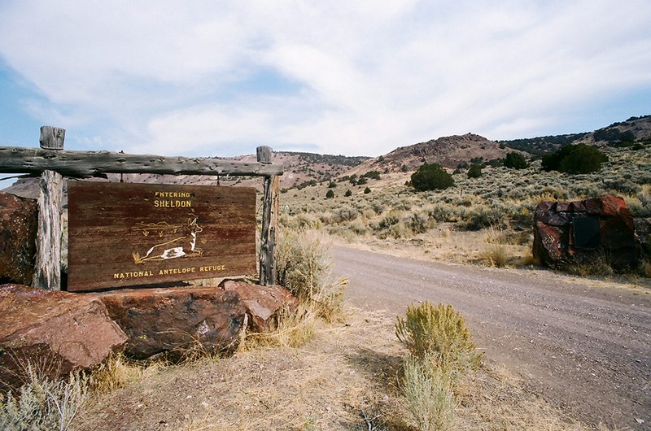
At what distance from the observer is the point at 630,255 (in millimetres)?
8836

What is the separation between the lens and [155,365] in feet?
12.8

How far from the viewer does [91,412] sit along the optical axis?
310cm

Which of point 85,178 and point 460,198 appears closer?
point 85,178

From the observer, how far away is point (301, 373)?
397cm

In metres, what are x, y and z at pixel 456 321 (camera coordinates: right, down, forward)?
(1.53, 1.24, 4.05)

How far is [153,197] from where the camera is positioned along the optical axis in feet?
14.8

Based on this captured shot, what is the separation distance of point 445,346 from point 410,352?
46 centimetres

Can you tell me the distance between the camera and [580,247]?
30.5 ft

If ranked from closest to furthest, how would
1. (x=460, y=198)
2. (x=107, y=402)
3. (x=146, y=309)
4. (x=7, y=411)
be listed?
(x=7, y=411) < (x=107, y=402) < (x=146, y=309) < (x=460, y=198)

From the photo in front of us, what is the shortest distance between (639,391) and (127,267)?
5897 mm

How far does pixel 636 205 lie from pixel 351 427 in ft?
44.5

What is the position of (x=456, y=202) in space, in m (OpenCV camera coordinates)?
(7.71, -0.74, 20.53)

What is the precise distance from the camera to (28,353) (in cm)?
297

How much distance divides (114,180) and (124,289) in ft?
4.86

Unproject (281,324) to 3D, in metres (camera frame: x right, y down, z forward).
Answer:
(-0.61, 1.53, 4.91)

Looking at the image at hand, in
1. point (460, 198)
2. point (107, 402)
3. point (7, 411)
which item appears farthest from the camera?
point (460, 198)

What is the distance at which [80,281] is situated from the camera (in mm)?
4055

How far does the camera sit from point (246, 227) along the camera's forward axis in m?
5.16

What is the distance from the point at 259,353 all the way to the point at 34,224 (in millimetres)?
3017

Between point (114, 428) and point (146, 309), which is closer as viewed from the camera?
point (114, 428)

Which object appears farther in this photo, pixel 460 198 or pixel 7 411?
pixel 460 198

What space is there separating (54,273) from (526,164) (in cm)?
4556
